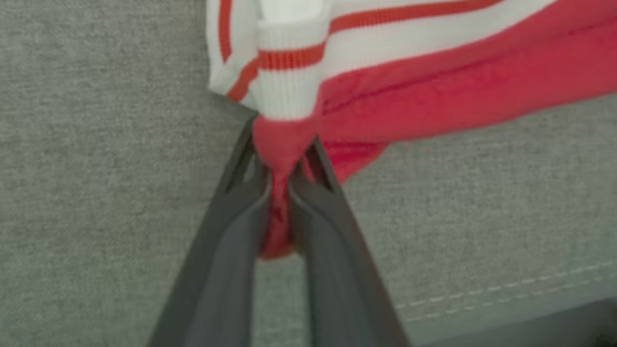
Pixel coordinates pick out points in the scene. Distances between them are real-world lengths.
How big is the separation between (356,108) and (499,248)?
0.210ft

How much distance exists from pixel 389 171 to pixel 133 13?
8.5cm

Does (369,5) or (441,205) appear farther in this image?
(441,205)

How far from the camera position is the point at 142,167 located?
0.365 ft

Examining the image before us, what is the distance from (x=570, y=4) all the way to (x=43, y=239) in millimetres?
162

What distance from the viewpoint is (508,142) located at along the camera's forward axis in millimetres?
133

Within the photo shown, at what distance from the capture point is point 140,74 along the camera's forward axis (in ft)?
0.356

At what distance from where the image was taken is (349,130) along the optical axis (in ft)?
0.388

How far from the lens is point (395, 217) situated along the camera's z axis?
0.423 ft

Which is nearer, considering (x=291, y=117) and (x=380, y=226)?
(x=291, y=117)

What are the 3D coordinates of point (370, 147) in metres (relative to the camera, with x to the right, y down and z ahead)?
(0.018, -0.008, 0.126)

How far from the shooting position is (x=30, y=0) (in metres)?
0.100

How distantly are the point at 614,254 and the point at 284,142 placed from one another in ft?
0.418

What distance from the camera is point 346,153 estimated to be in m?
0.123

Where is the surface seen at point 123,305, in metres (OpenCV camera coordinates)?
(-0.051, 0.036, 0.117)

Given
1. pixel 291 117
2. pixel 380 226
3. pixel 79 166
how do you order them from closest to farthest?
pixel 291 117 → pixel 79 166 → pixel 380 226

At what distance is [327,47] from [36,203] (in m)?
0.086

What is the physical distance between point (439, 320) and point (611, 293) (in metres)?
0.064

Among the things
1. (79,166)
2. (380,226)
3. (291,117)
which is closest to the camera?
(291,117)

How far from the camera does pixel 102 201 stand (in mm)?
110

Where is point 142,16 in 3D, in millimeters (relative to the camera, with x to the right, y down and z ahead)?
(-45, -43, 107)

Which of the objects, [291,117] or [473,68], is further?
[473,68]

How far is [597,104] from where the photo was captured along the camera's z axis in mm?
138
